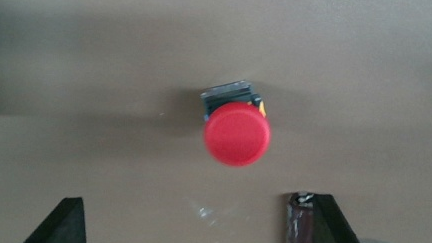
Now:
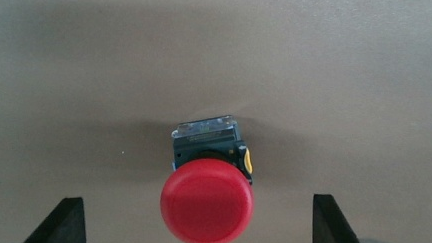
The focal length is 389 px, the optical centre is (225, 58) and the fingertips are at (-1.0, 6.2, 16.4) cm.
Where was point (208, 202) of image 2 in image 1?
[237, 132]
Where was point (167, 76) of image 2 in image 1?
[195, 51]
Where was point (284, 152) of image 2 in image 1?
[289, 106]
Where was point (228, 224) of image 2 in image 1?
[252, 147]
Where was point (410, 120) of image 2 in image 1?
[384, 77]
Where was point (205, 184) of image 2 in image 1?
[233, 120]
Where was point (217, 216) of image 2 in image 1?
[244, 141]
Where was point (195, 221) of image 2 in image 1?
[228, 146]
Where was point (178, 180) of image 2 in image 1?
[213, 120]
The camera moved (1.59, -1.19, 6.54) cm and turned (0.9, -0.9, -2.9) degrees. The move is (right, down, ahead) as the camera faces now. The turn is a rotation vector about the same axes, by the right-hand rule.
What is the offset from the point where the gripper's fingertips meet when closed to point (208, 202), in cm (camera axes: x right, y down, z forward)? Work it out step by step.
In image 1: (237, 132)
Lens distortion: small
Corrected for the turn = (237, 132) rotated by (-0.9, 0.9, 2.9) degrees = (239, 139)
Disparity in y = 139 - 202 = -63 px
Pixels from centre = 139 - 58 = 81 px
Depth = (focal length × move down - pixels from centre × move ahead) / disparity = (389 × (-1.19) - 81 × 6.54) / (-63) = (-462.91 - 529.74) / (-63) = -992.65 / (-63) = 15.8 cm
Right of the camera = (x - centre x) × depth / focal length = (208 - 225) × 15.8 / 389 = -0.7 cm
Down from the camera = (y - centre y) × depth / focal length = (202 - 58) × 15.8 / 389 = 5.8 cm
From the fingertips = (right, down, depth) - fingertips = (-0.7, 5.8, 15.8) - (-1.0, 6.2, 16.4) = (0.3, -0.4, -0.6) cm
Between the fingers? yes
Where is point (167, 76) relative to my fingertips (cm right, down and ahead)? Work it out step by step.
In image 1: (195, 51)
Lens distortion: small
Corrected for the turn = (195, 51) rotated by (-0.9, 0.9, 2.9) degrees = (201, 56)
Disparity in x = 201 - 167 = 34 px
Pixels from centre = 201 - 225 = -24 px
Depth = (focal length × move right - pixels from centre × move ahead) / disparity = (389 × 1.59 - (-24) × 6.54) / 34 = (618.51 - (-156.96)) / 34 = 775.47 / 34 = 22.8 cm
Right of the camera = (x - centre x) × depth / focal length = (167 - 225) × 22.8 / 389 = -3.4 cm
Down from the camera = (y - centre y) × depth / focal length = (76 - 58) × 22.8 / 389 = 1.1 cm
From the fingertips = (right, down, depth) - fingertips = (-3.4, 1.1, 22.8) - (-1.0, 6.2, 16.4) = (-2.4, -5.1, 6.4) cm
Between the fingers? no
